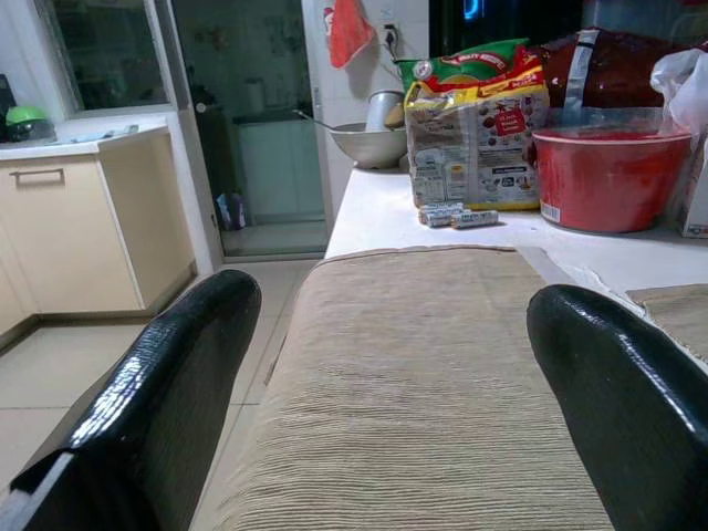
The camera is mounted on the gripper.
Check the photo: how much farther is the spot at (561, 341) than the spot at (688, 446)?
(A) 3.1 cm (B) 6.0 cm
(A)
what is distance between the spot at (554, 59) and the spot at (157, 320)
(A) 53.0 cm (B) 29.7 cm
(A)
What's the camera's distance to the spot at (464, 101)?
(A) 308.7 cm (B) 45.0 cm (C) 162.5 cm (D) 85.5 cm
(B)
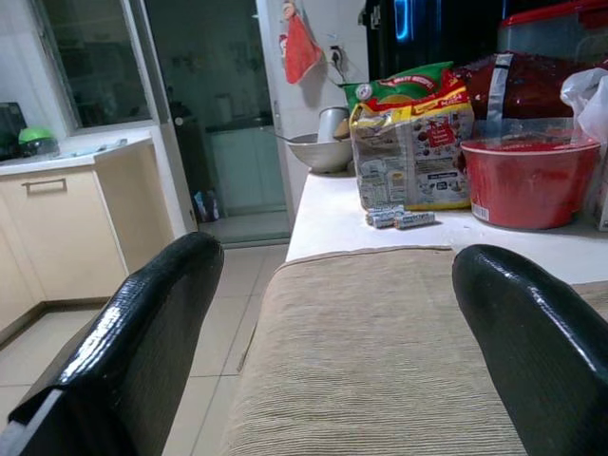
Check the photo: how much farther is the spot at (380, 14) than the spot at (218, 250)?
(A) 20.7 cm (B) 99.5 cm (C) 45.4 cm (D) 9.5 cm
(C)
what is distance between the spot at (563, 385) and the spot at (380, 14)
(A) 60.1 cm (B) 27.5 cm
(A)
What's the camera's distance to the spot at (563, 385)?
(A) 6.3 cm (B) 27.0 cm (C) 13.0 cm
(A)
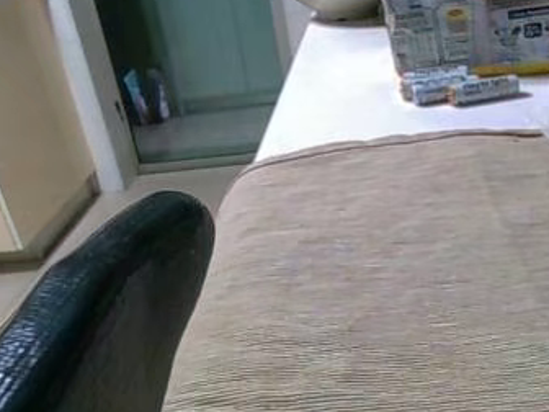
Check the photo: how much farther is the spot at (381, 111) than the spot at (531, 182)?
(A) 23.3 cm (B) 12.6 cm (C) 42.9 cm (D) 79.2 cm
(B)
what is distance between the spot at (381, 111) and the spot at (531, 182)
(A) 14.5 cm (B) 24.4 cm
(A)
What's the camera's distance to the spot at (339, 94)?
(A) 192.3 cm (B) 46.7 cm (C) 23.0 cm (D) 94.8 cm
(B)
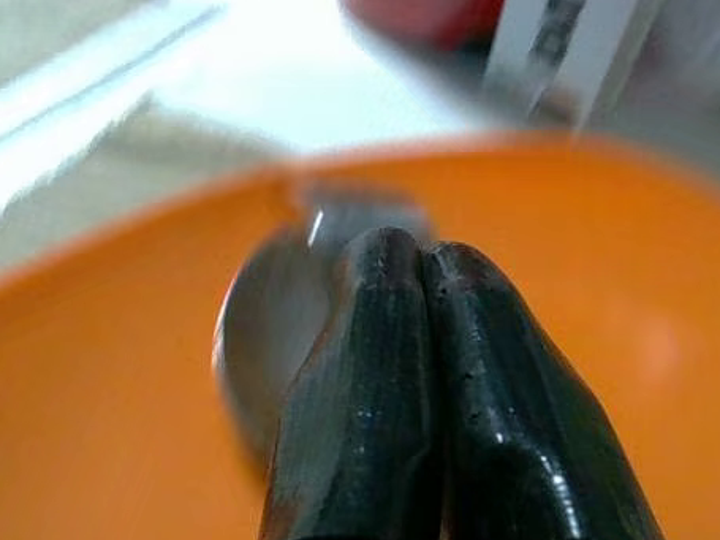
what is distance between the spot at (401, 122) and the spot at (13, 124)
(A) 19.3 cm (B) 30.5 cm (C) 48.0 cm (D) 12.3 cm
(D)
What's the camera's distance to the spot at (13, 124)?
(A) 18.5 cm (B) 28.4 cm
(A)
